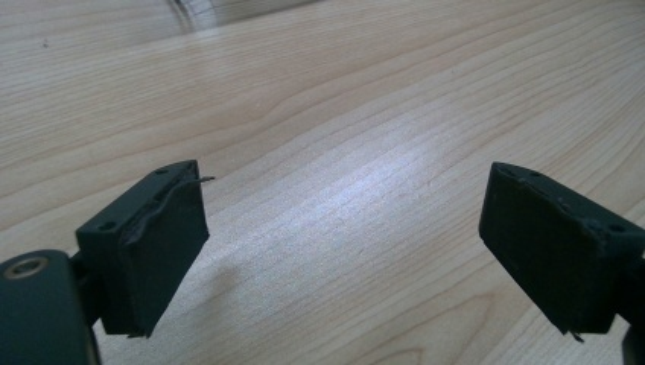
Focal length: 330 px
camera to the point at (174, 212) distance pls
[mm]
82 millimeters or so.
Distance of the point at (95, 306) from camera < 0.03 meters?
no
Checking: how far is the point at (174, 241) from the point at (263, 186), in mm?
Approximately 65 millimeters.
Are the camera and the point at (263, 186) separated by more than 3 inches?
yes
